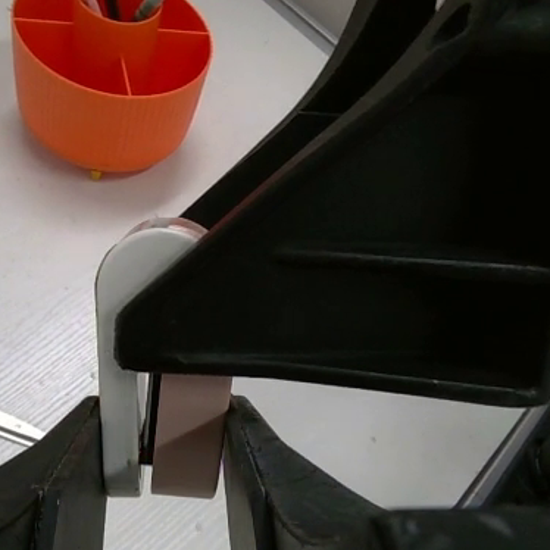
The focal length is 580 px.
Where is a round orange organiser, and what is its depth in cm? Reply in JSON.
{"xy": [109, 88], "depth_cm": 43.2}
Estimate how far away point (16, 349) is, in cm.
39.2
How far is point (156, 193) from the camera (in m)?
0.481
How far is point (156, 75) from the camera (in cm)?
45.3
